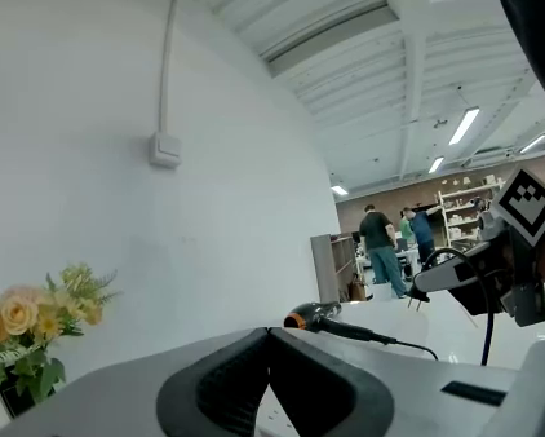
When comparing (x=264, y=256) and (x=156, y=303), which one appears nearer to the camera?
(x=156, y=303)

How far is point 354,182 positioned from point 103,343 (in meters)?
5.941

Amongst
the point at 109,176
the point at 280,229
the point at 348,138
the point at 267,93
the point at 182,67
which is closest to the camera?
the point at 109,176

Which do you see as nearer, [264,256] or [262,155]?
[264,256]

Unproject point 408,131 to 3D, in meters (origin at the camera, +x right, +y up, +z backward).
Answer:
(2.483, 1.632, -3.046)

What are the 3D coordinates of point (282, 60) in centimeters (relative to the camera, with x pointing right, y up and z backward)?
(9.7, 148.4, -157.0)

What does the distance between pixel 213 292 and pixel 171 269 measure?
170 millimetres

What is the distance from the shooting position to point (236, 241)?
0.750 m

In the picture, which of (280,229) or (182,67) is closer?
(182,67)

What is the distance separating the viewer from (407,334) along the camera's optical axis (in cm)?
38.3

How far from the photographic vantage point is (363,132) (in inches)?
125.48

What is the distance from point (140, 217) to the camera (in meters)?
0.450

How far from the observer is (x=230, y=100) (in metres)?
0.940

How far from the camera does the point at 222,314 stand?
1.955 feet

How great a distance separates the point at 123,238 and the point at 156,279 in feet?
0.447

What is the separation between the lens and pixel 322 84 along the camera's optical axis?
2.069 metres

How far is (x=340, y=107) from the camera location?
8.290 feet

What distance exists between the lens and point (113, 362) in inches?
11.40

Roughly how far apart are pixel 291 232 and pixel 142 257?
34.05 inches

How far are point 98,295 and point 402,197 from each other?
21.950ft

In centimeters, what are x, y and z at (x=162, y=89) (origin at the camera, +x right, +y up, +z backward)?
(-38.7, 46.6, -57.7)

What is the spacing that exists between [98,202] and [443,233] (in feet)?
22.769

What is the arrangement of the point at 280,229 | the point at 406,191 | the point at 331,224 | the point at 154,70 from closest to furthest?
the point at 154,70 → the point at 280,229 → the point at 331,224 → the point at 406,191
